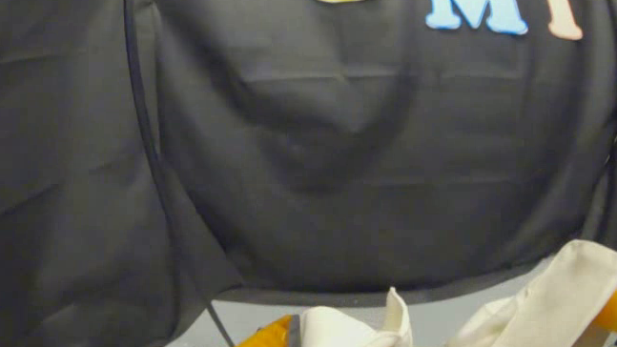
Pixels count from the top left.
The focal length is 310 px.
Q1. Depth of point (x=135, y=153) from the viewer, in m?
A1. 0.83

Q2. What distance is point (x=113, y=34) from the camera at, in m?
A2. 0.70

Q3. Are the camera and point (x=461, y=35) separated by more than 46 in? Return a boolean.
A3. false

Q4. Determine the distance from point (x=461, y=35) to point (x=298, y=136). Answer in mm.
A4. 613

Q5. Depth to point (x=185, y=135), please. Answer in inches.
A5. 37

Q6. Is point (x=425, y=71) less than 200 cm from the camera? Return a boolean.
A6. true

